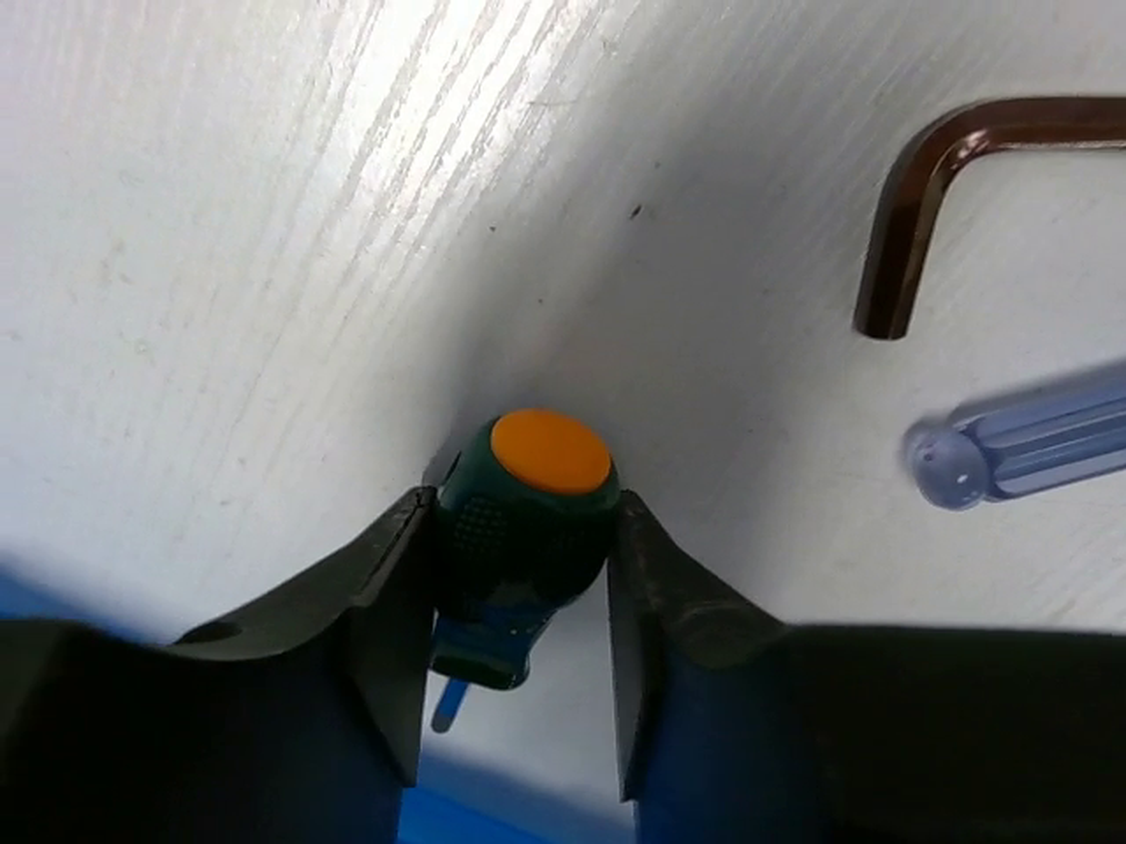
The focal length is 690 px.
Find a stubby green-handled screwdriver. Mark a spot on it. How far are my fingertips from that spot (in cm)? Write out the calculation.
Where the fingertips would meet: at (524, 506), depth ≈ 14.9 cm
Stubby green-handled screwdriver: at (530, 493), depth ≈ 12.2 cm
Ahead = object depth - fingertip depth = 12.2 - 14.9 = -2.7 cm
Right of the fingertips ≈ 0.2 cm
Down from the fingertips ≈ -0.5 cm
Distance = √(ahead² + right² + down²) = √((-2.7)² + 0.2² + (-0.5)²) = 2.8 cm
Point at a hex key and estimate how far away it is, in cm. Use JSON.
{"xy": [979, 130], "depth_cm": 11.0}
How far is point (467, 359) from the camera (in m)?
0.136
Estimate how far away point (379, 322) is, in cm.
13.4
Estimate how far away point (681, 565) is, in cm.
10.0
